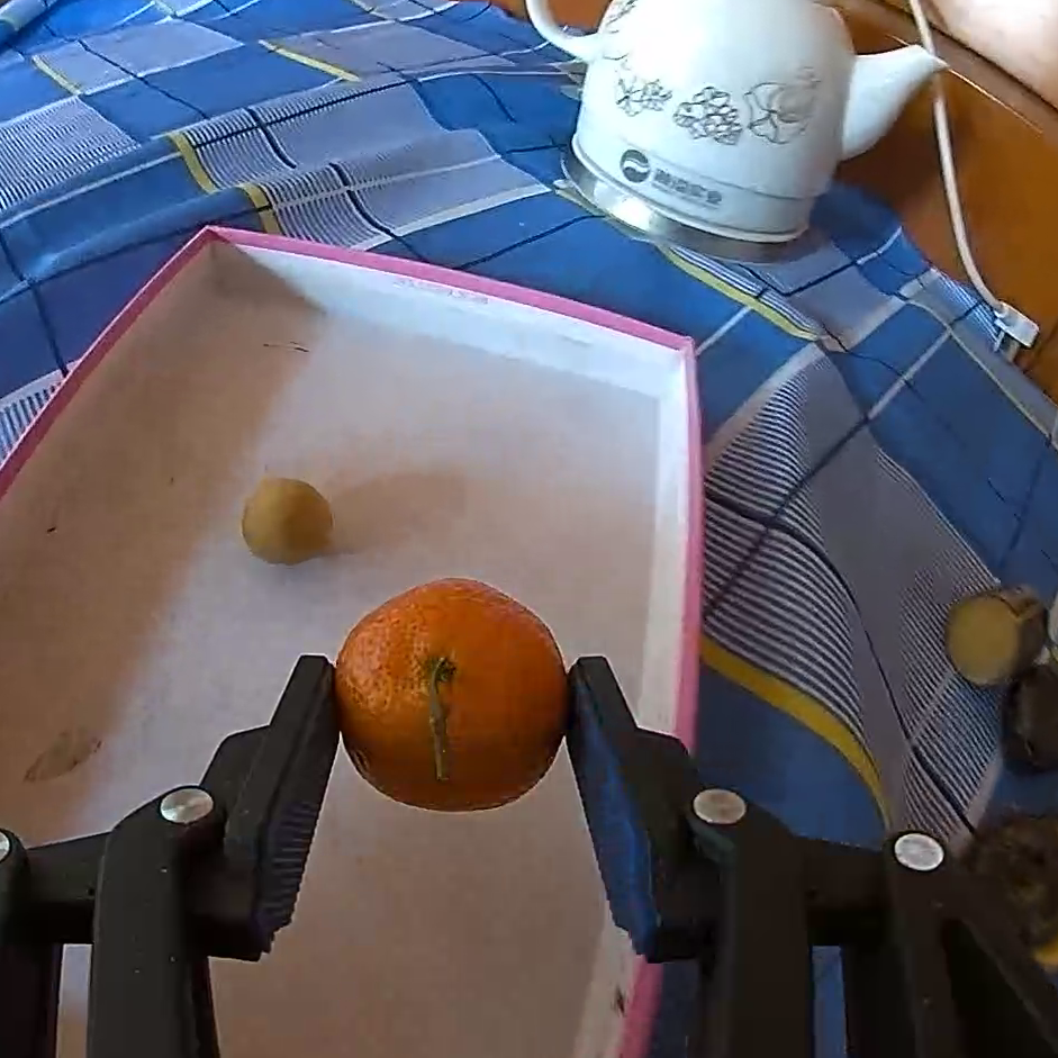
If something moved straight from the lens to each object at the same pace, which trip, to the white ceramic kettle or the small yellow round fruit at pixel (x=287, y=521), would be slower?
the white ceramic kettle
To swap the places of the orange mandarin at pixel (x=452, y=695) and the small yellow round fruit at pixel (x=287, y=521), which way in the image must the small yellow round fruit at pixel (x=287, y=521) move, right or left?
right
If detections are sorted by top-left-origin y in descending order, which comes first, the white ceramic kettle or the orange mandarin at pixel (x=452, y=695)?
the orange mandarin
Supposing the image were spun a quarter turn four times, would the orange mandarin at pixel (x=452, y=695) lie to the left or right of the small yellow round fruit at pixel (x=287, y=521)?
right
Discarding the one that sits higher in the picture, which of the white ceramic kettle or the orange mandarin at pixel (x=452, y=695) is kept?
the orange mandarin
